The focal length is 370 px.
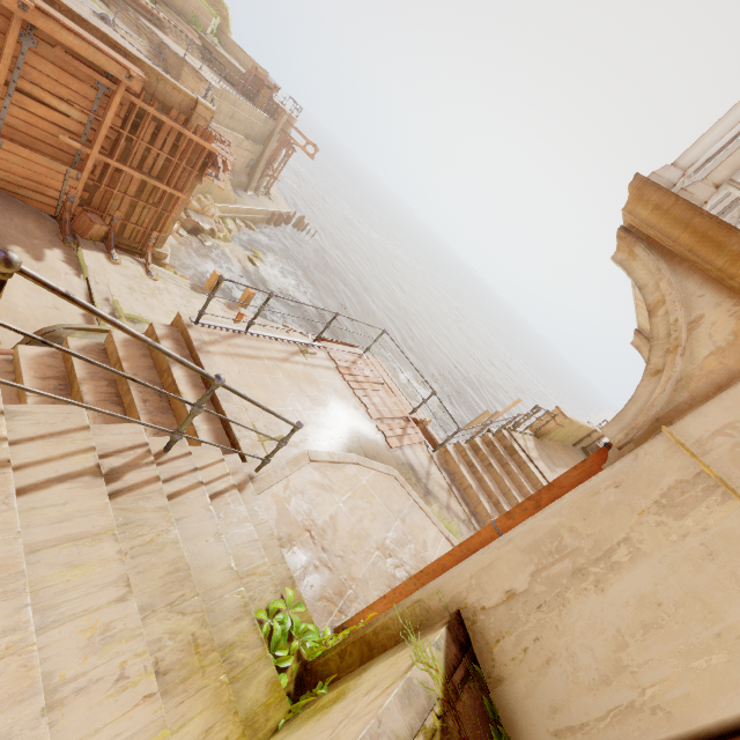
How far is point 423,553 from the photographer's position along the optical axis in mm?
5859

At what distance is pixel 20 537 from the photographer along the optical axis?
1748 millimetres

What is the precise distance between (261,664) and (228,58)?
3525 centimetres

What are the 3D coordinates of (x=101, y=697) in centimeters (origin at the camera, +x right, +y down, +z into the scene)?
(-123, 150, 170)

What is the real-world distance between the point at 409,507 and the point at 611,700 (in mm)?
4976

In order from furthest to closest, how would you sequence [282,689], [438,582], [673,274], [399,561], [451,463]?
[451,463] → [399,561] → [282,689] → [438,582] → [673,274]

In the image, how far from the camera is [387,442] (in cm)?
788

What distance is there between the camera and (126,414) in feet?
16.7

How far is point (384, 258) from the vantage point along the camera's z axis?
75938mm

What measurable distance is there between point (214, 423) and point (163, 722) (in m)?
3.83

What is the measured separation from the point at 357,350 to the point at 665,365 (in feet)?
27.9

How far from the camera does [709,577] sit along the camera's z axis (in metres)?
1.55

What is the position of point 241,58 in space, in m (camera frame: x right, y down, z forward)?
(-10.84, -26.20, 31.11)

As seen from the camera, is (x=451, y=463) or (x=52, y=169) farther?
(x=52, y=169)

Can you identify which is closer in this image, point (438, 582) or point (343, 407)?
point (438, 582)

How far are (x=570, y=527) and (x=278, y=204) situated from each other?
4019cm

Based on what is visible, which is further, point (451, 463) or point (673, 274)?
point (451, 463)

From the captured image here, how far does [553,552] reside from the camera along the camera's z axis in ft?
6.60

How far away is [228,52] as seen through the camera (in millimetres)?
30516

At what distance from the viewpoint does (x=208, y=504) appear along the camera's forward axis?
3.24 metres

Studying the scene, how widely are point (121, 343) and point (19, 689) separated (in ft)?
16.4

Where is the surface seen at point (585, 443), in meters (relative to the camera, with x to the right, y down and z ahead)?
(10.10, 3.44, 17.33)

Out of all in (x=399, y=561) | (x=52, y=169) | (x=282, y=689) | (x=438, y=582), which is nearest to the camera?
(x=438, y=582)
